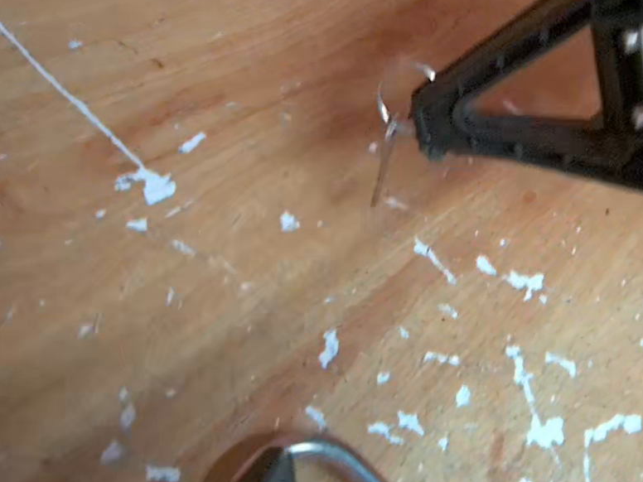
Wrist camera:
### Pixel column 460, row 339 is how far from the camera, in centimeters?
21

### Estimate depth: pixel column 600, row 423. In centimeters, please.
21

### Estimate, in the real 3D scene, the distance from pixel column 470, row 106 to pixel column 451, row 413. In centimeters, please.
10

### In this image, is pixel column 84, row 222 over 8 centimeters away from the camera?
yes

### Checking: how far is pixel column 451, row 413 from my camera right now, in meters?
0.20

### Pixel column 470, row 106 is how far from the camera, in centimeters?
16

